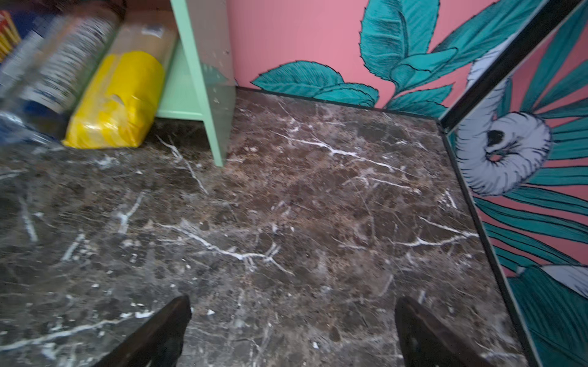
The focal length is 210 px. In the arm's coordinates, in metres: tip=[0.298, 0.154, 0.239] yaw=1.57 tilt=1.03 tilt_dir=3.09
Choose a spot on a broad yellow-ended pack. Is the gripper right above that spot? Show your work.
Broad yellow-ended pack: pixel (121, 98)
Where the gripper would land: (275, 321)
Gap right in the image ≈ -0.183 m
Gap up in the image ≈ 0.198 m
Image right, in the arm's axes = (cos(yaw), sin(yaw)) = (cos(1.57), sin(1.57)) = (0.001, 1.000)
Image up, in the arm's axes = (-sin(yaw), cos(yaw)) = (-1.000, 0.001)
Move = gap right * image right + gap up * image up = -0.183 * (0.001, 1.000) + 0.198 * (-1.000, 0.001) = (-0.198, -0.183) m
New position = tip + move = (0.298, 0.154) + (-0.198, -0.183) = (0.100, -0.029) m
Distance to move = sqrt((-0.198)^2 + (-0.183)^2) = 0.270 m
Lined up (within 0.02 m)? 0.270 >= 0.02, so no
